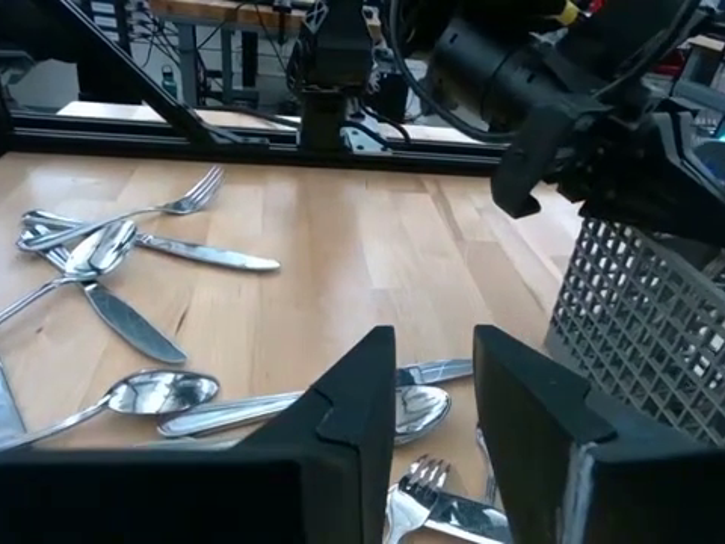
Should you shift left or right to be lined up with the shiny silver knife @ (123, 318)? That's left.
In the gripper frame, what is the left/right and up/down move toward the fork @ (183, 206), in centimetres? Move the gripper 21.3 cm left and 5.5 cm down.
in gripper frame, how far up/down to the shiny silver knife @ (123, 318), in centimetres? It's 9.6 cm down.
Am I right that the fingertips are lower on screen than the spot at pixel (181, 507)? No.
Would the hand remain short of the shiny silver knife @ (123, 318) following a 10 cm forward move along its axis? Yes.
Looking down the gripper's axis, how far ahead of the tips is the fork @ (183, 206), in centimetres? Roughly 37.5 cm.
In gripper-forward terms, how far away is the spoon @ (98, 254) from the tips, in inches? About 10.2 in.
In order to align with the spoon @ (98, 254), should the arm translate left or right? Left, no doubt.
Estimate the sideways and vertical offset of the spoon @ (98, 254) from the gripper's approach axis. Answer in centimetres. It's 23.5 cm left and 6.6 cm down.
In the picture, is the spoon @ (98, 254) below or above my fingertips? The spoon @ (98, 254) appears above the fingertips in the picture.
